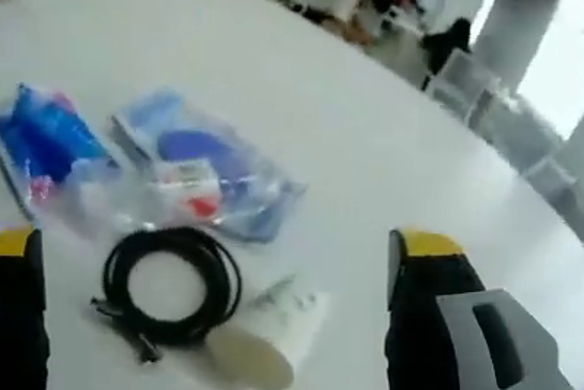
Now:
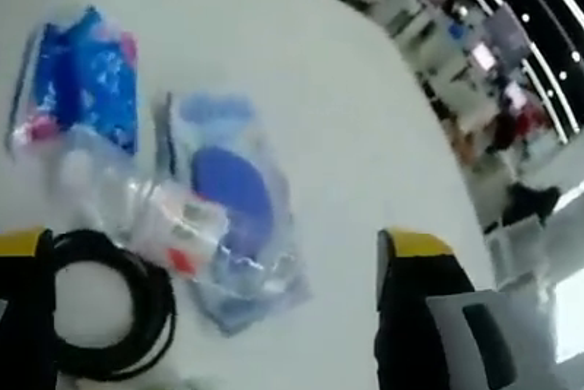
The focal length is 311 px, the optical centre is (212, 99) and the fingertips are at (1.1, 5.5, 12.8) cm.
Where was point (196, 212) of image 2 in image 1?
[189, 169]
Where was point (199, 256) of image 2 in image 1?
[211, 195]
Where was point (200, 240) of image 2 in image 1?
[204, 185]
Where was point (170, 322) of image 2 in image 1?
[228, 261]
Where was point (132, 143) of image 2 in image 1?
[112, 161]
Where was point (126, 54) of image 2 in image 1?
[65, 107]
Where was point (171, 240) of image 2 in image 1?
[188, 193]
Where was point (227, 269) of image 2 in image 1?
[235, 194]
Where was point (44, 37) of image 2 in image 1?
out of view
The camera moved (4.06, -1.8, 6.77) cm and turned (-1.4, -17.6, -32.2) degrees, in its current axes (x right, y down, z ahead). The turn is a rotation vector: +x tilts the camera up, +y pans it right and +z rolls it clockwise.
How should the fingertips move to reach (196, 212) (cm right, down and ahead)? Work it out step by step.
Match in image 1: (189, 169)
Lens distortion: small
With the camera's turn undone = (189, 169) rotated by (1.4, 17.6, 32.2) degrees = (248, 165)
Disparity in x = 248 - 196 = 52 px
Pixels from centre = 248 - 212 = 36 px
Depth = (focal length × move right - pixels from centre × move ahead) / disparity = (311 × 4.06 - 36 × 6.77) / 52 = (1262.66 - 243.72) / 52 = 1018.94 / 52 = 19.6 cm
Right of the camera ≈ -1.0 cm
Down from the camera ≈ 7.5 cm
Offset = (right, down, depth) - fingertips = (-1.0, 7.5, 19.6) - (1.1, 5.5, 12.8) = (-2.1, 2.0, 6.8) cm
Between the fingers? no
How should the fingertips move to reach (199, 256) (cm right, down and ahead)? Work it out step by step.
Match in image 1: (211, 195)
Lens distortion: too large to triangulate
Depth ≈ 17.4 cm
Right of the camera ≈ -0.8 cm
Down from the camera ≈ 9.7 cm
Offset = (right, down, depth) - fingertips = (-0.8, 9.7, 17.4) - (1.1, 5.5, 12.8) = (-1.9, 4.2, 4.6) cm
Between the fingers? no
